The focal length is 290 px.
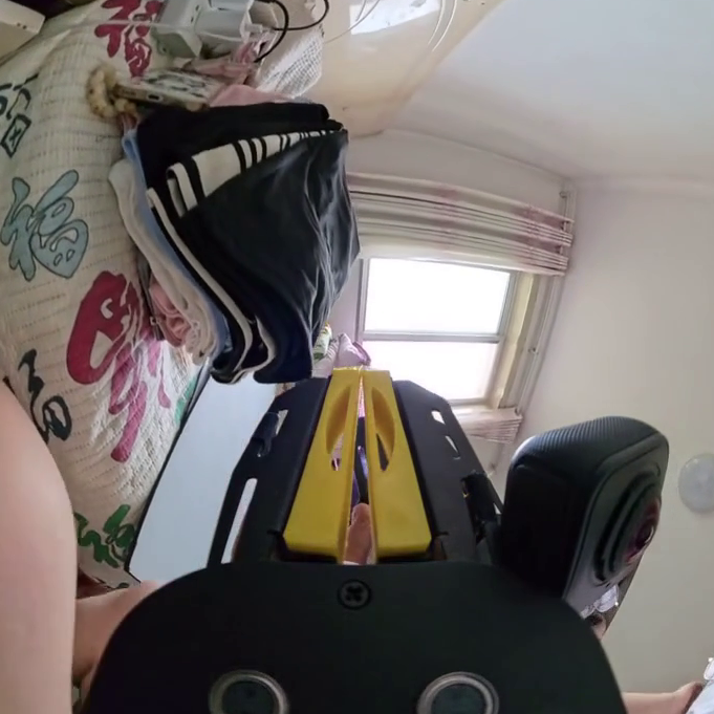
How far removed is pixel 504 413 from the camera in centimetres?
365.5

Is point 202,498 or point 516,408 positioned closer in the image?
point 202,498

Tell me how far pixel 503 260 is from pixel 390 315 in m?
1.407

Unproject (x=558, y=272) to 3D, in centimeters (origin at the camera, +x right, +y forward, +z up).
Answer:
(240.0, 295.4, 102.7)

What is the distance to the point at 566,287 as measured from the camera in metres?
2.942

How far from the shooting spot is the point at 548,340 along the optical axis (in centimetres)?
330.6

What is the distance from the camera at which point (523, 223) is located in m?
2.698

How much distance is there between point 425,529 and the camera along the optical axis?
0.062 metres

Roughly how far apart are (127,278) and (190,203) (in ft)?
0.568

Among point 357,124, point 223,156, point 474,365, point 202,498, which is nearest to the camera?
point 223,156

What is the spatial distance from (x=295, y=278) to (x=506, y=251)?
315.2 centimetres

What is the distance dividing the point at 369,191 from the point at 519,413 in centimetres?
338.4

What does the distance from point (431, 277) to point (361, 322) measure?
3.112 ft

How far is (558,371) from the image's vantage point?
10.184 feet

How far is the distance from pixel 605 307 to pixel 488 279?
4.600 feet

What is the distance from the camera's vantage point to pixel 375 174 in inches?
96.51

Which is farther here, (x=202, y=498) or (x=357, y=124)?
(x=357, y=124)

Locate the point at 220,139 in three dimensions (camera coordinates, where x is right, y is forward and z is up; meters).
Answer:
(-0.174, 0.293, 0.277)

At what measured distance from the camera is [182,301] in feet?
1.319

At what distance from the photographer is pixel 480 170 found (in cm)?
252.4

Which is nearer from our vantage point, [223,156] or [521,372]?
[223,156]

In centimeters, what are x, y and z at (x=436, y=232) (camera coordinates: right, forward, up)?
(78.1, 269.4, 123.0)

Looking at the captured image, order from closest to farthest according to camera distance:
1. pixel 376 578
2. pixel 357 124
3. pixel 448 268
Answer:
pixel 376 578
pixel 357 124
pixel 448 268
